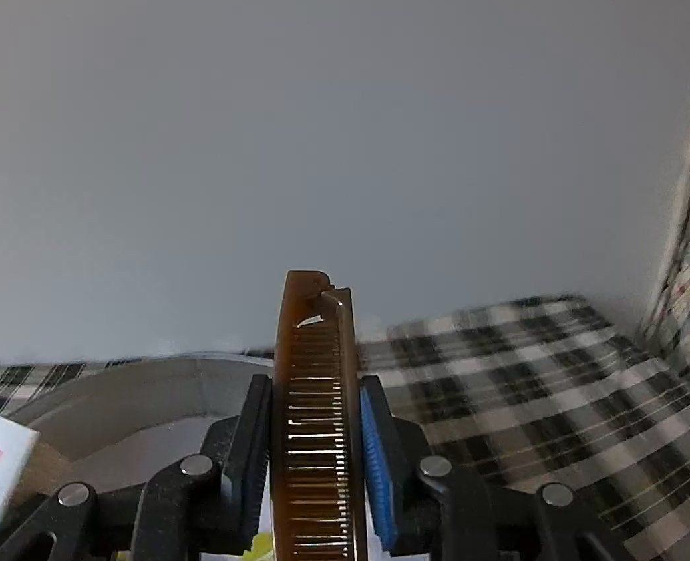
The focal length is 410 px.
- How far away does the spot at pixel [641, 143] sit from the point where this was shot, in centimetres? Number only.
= 36.7
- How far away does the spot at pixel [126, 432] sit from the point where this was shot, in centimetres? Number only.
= 24.6
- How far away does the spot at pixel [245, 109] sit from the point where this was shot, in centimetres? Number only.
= 30.0
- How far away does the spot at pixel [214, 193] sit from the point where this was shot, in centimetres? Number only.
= 32.2
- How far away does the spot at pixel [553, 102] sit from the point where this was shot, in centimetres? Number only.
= 33.4
